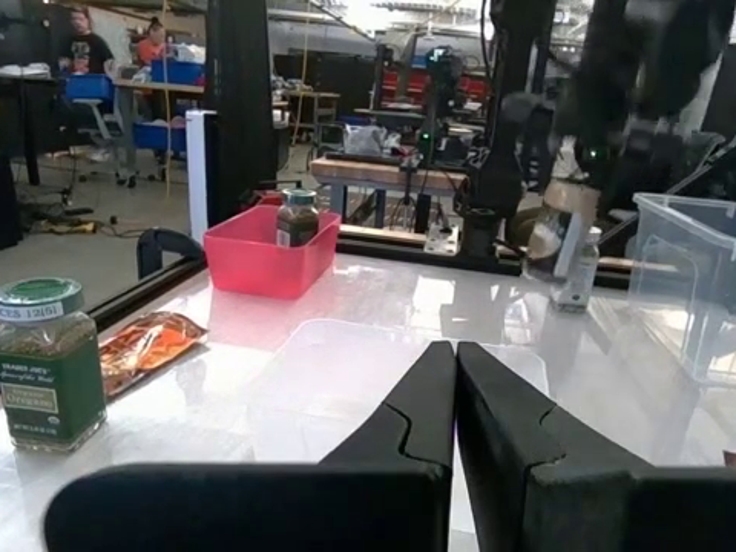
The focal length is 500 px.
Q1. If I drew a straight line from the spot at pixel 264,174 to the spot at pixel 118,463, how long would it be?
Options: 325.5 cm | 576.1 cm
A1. 325.5 cm

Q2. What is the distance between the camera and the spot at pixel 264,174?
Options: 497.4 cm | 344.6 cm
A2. 344.6 cm

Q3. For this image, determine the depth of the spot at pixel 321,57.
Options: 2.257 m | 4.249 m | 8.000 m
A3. 4.249 m

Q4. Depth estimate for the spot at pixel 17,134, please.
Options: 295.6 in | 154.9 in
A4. 154.9 in

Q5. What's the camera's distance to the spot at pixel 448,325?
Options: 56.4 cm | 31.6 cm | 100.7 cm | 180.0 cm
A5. 56.4 cm

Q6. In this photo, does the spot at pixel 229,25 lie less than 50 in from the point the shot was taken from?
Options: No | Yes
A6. No

